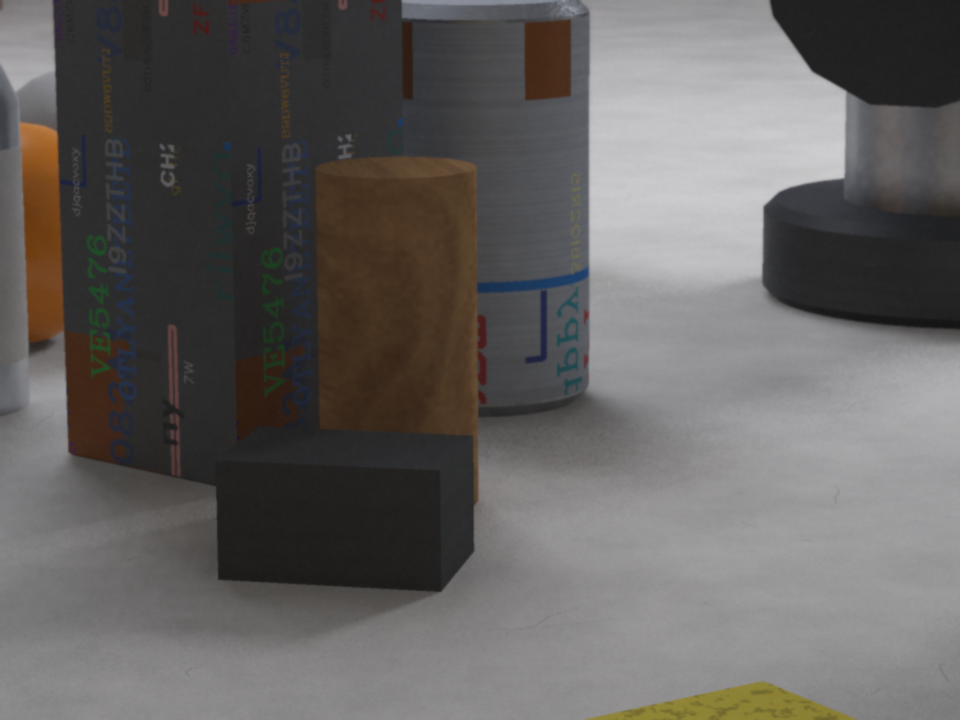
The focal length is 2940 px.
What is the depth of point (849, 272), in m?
1.012
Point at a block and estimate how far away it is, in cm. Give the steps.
Pixel: (345, 508)
Edges: (216, 503), (473, 514)
Apparent span = √((473 − 216)² + (514 − 503)²) = 257 px
Physical span ≈ 6.4 cm
Depth = focal length × physical span ÷ apparent span = 2940 × 6.4 ÷ 257 = 73.2 cm
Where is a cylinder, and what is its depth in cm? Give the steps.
Pixel: (398, 296)
Edges: (318, 331), (476, 330)
Apparent span = √((476 − 318)² + (331 − 330)²) = 158 px
Physical span ≈ 4.1 cm
Depth = focal length × physical span ÷ apparent span = 2940 × 4.1 ÷ 158 = 76.3 cm
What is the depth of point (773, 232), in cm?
104.7
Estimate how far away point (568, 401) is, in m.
0.885
